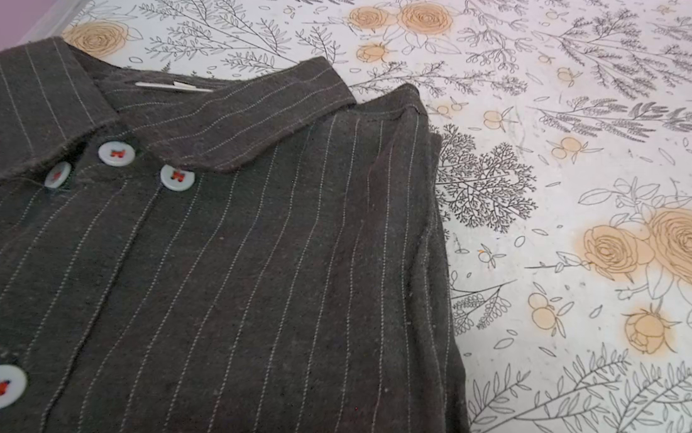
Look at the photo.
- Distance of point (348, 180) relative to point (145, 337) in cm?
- 8.9 centimeters
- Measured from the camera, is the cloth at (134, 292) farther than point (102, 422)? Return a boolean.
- true
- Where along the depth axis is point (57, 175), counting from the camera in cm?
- 18.0 centimeters
